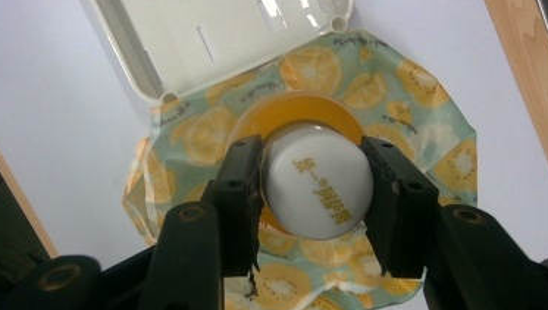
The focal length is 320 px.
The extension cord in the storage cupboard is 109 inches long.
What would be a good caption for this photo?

A black gripper holds a round white-topped item above a fruit-print sheet.

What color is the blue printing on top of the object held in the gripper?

It's gold, not blue

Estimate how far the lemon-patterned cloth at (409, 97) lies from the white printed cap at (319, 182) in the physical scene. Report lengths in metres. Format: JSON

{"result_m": 0.201}

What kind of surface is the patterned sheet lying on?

A plain white surface

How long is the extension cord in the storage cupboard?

The extension cord in the storage cupboard is 109 inches long.

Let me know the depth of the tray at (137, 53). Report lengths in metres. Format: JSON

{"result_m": 0.285}

